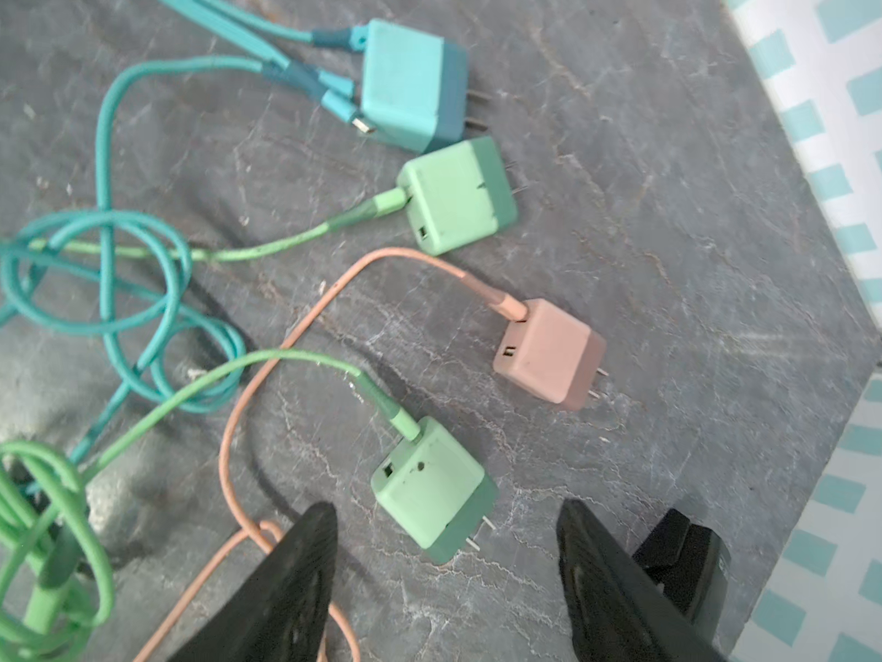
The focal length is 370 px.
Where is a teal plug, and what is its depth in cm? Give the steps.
Location: (414, 70)
Endpoints: (361, 84), (467, 90)
Apparent size = √((467 - 361)² + (90 - 84)²) = 106 px
Physical size ≈ 4.8 cm
Distance from the camera = focal length × physical size / apparent size = 370 × 4.8 / 106 = 16.8 cm
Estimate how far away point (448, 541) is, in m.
0.167
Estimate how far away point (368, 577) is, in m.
0.182
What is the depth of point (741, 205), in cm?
28.2
